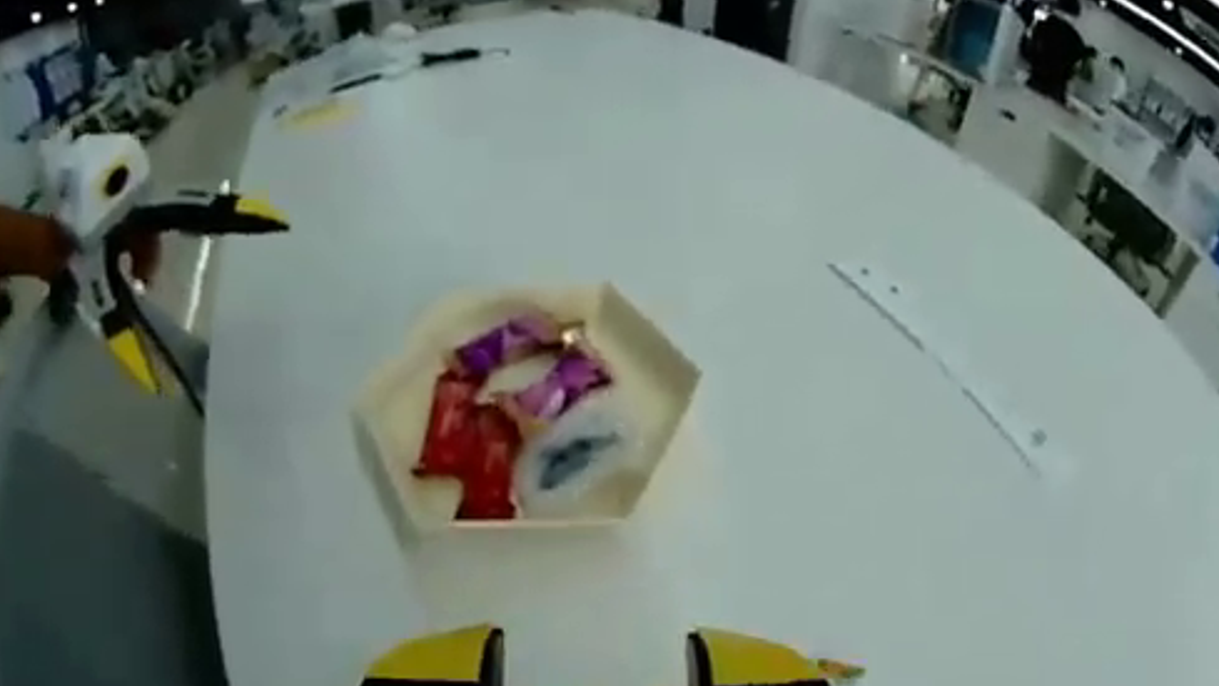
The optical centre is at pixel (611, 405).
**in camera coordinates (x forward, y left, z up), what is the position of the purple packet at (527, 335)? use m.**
(0.369, 0.052, 0.048)

